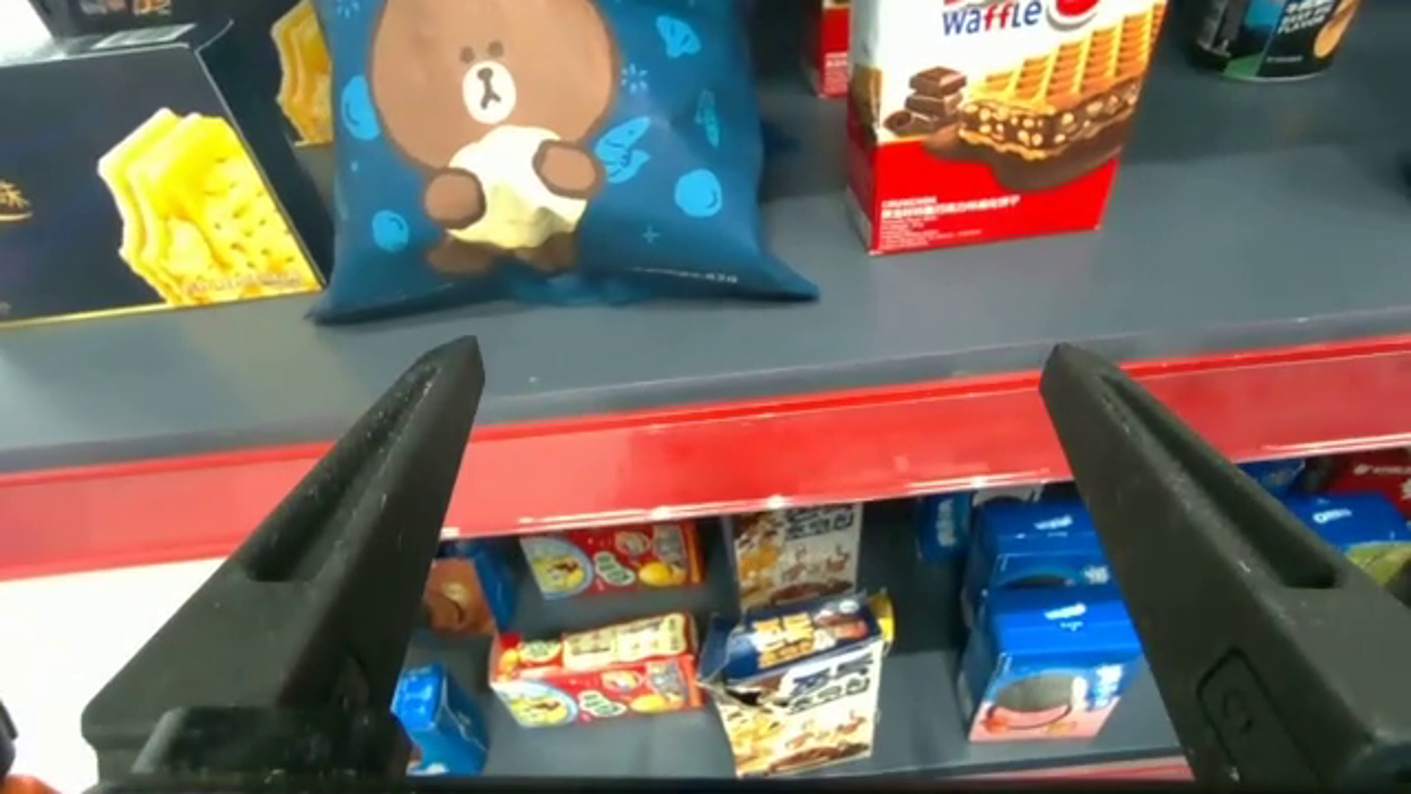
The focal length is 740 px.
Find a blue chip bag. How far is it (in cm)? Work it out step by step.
Pixel: (552, 140)
Edges: (338, 161), (761, 161)
Size in the image = 761 - 338 = 423 px
Physical size: about 14.8 cm
Distance from the camera = focal length * physical size / size in the image = 740 * 14.8 / 423 = 25.9 cm
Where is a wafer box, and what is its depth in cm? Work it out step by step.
Pixel: (993, 80)
Edges: (849, 126), (1129, 126)
Size in the image = 1129 - 849 = 280 px
Physical size: about 10.4 cm
Distance from the camera = focal length * physical size / size in the image = 740 * 10.4 / 280 = 27.5 cm
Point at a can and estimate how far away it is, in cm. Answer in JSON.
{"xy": [1266, 40], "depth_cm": 38.5}
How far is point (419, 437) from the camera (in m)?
0.100
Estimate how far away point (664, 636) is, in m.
0.509
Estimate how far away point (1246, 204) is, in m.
0.317
